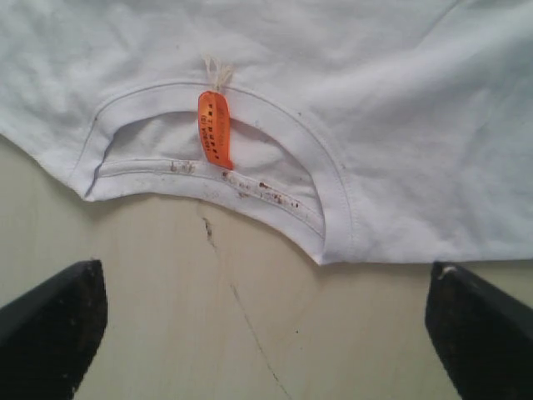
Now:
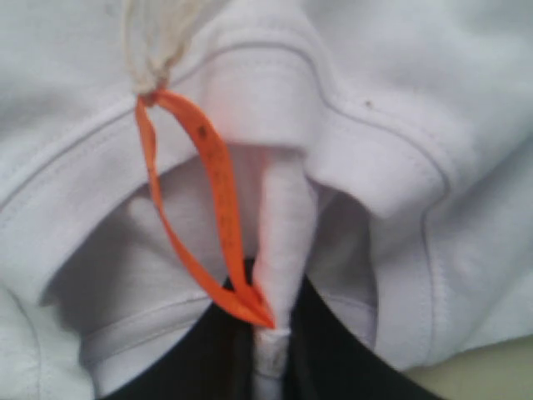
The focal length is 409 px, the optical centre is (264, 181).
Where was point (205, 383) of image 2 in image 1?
on the gripper
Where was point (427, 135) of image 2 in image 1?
[316, 132]
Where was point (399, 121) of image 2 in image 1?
[307, 123]
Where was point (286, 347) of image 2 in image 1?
on the gripper
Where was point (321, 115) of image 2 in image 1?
[275, 111]
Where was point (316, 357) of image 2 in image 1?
on the gripper
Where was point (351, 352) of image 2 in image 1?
on the gripper
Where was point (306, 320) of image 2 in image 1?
on the gripper
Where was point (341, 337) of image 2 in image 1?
on the gripper
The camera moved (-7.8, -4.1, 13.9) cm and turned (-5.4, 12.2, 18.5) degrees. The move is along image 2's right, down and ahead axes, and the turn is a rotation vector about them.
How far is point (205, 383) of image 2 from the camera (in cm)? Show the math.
Match in image 1: it moves with the camera, so can't triangulate
Estimated depth ≈ 6.2 cm
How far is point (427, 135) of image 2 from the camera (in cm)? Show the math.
Match in image 1: (316, 132)
Lens distortion: small
With the camera's turn undone = (316, 132) rotated by (5.4, -12.2, -18.5) degrees = (205, 93)
Disparity in x = 205 - 427 = -222 px
Pixels from centre = 205 - 264 = -59 px
Depth = (focal length · move right - pixels from centre · move ahead) / disparity = (409 · (-7.8) - (-59) · 13.9) / (-222) = (-3190.2 - (-820.1)) / (-222) = -2370.1 / (-222) = 10.7 cm
